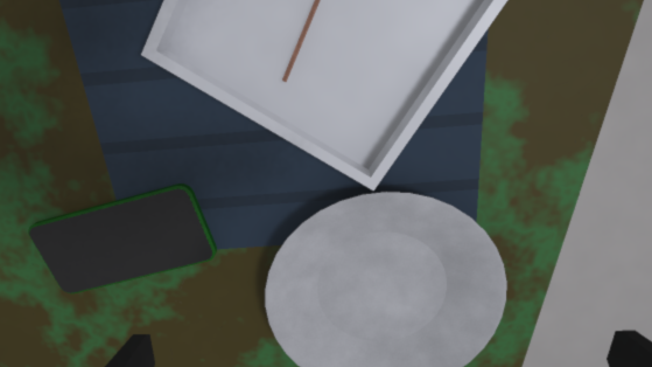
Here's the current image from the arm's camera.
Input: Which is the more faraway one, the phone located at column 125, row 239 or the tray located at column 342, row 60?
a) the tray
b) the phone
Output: b
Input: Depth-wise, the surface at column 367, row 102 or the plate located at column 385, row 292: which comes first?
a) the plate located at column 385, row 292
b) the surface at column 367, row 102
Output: b
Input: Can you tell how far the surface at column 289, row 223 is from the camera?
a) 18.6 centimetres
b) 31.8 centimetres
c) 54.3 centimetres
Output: b
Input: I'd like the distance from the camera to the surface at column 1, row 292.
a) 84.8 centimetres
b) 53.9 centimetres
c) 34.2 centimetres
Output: c
